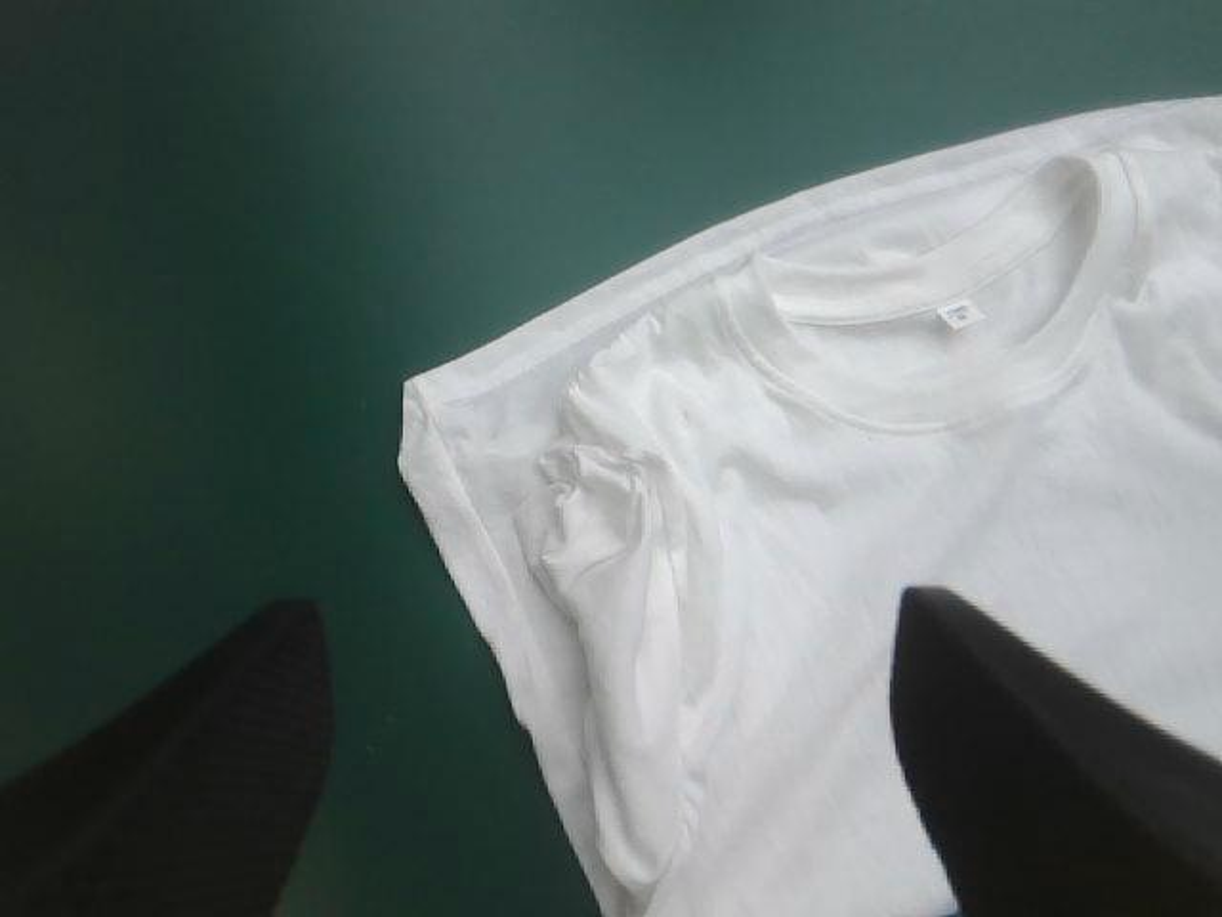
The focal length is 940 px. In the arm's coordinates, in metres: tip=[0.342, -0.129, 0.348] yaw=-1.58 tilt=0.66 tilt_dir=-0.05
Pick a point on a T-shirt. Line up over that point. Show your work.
T-shirt: pixel (936, 367)
Spot straight below the gripper: (591, 689)
Offset right in the image ≈ 0.155 m
Offset up in the image ≈ 0.132 m
Image right, in the arm's axes = (cos(yaw), sin(yaw)) = (cos(-1.58), sin(-1.58)) = (-0.009, -1.000)
Image up, in the arm's axes = (-sin(yaw), cos(yaw)) = (1.000, -0.009)
Move = offset right × image right + offset up × image up = 0.155 × (-0.009, -1.000) + 0.132 × (1.000, -0.009) = (0.131, -0.156) m
Goal = tip + move = (0.342, -0.129) + (0.131, -0.156) = (0.473, -0.285) m
Distance to move = √(0.131² + (-0.156)²) = 0.204 m
Lined up before moving (within 0.02 m)? 0.204 ≥ 0.02, so no
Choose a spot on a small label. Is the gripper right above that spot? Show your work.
Small label: pixel (961, 314)
Spot straight below the gripper: (591, 689)
Offset right in the image ≈ 0.169 m
Offset up in the image ≈ 0.157 m
Image right, in the arm's axes = (cos(yaw), sin(yaw)) = (cos(-1.58), sin(-1.58)) = (-0.009, -1.000)
Image up, in the arm's axes = (-sin(yaw), cos(yaw)) = (1.000, -0.009)
Move = offset right × image right + offset up × image up = 0.169 × (-0.009, -1.000) + 0.157 × (1.000, -0.009) = (0.155, -0.170) m
Goal = tip + move = (0.342, -0.129) + (0.155, -0.170) = (0.497, -0.299) m
Distance to move = √(0.155² + (-0.170)²) = 0.230 m
Lined up (within 0.02 m)? 0.230 ≥ 0.02, so no
